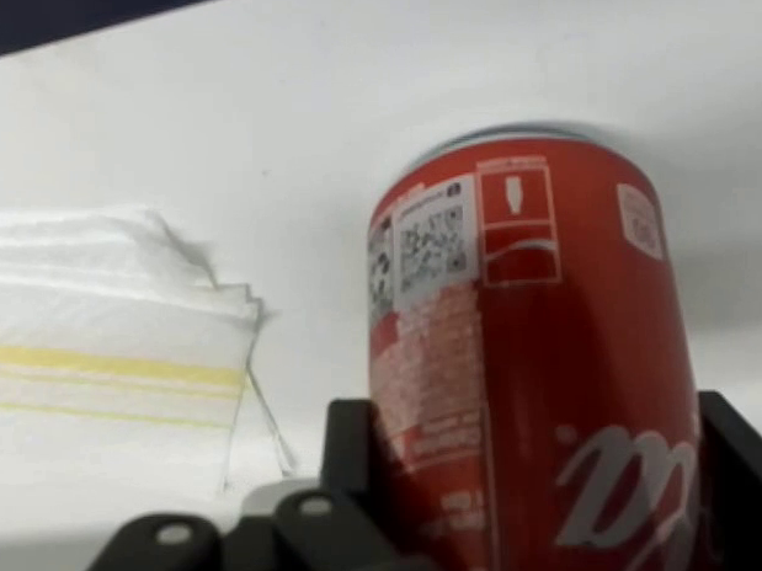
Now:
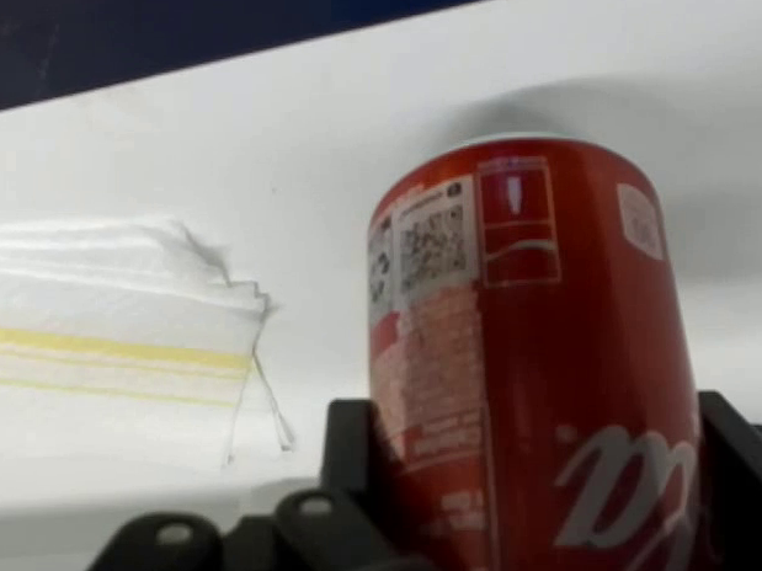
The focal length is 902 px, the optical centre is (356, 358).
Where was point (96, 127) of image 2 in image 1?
[50, 95]
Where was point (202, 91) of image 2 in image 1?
[175, 47]
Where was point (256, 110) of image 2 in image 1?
[241, 70]
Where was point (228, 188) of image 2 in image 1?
[211, 171]
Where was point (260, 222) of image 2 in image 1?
[250, 212]
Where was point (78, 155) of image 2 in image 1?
[30, 131]
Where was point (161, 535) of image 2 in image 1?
on the gripper
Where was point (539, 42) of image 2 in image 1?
out of view
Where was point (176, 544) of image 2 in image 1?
on the gripper
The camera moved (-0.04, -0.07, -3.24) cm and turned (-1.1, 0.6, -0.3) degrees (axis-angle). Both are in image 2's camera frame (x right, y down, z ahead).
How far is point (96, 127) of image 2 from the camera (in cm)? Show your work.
In image 1: (50, 95)
Lens distortion: small
Corrected for the turn = (50, 95) rotated by (1.1, -0.6, 0.3) degrees = (39, 73)
Disparity in x = 39 - 96 = -57 px
Pixels from centre = 39 - 356 = -317 px
Depth = (focal length * move right - pixels from centre * move ahead) / disparity = (902 * (-0.04) - (-317) * (-3.24)) / (-57) = (-36.08 - 1027.08) / (-57) = -1063.16 / (-57) = 18.7 cm
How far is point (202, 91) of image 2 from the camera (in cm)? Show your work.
In image 1: (175, 47)
Lens distortion: small
Corrected for the turn = (175, 47) rotated by (1.1, -0.6, 0.3) degrees = (166, 26)
Disparity in y = 26 - 91 = -65 px
Pixels from centre = 26 - 358 = -332 px
Depth = (focal length * move down - pixels from centre * move ahead) / disparity = (902 * (-0.07) - (-332) * (-3.24)) / (-65) = (-63.14 - 1075.68) / (-65) = -1138.82 / (-65) = 17.5 cm
